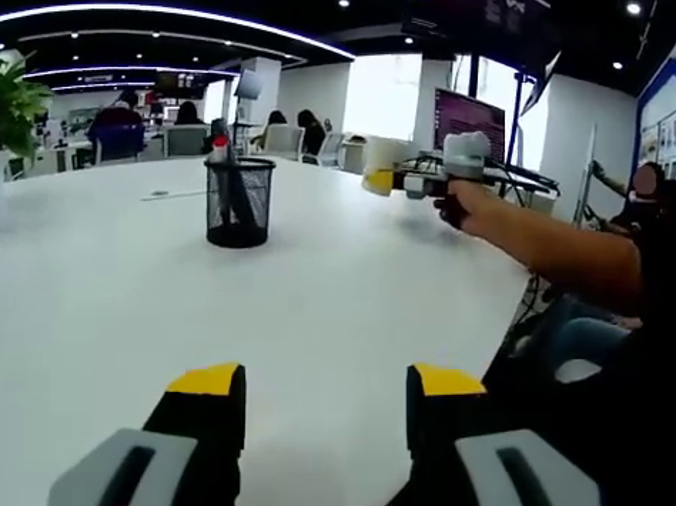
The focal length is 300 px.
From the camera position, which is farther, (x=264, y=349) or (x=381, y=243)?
(x=381, y=243)

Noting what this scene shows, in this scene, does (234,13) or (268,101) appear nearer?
(234,13)

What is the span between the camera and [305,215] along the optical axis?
512 mm

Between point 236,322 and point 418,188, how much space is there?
0.335m

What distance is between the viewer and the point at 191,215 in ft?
1.432

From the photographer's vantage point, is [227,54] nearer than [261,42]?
No

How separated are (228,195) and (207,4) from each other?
4577 millimetres

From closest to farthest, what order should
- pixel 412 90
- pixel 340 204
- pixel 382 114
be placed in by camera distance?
1. pixel 340 204
2. pixel 412 90
3. pixel 382 114

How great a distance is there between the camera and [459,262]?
0.398m

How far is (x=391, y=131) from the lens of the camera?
4.998 meters

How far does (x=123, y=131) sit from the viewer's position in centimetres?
187.3

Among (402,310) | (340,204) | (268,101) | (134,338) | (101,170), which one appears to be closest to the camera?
(134,338)

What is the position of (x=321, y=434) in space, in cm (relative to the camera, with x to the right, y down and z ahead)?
(-0.7, 9.7, 14.1)

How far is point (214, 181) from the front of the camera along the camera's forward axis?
0.321 m

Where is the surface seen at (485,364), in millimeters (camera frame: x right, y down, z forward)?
(116, 88, 206)

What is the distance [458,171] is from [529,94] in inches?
61.94

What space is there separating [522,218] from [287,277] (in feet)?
1.066

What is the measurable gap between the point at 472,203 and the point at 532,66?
36.11 inches

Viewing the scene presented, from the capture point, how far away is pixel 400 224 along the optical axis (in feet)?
1.757

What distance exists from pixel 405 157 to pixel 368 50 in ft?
18.919

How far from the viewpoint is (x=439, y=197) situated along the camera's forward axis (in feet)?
1.493

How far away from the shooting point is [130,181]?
0.617m

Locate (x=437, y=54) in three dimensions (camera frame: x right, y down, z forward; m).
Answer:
(1.758, -3.337, 4.155)
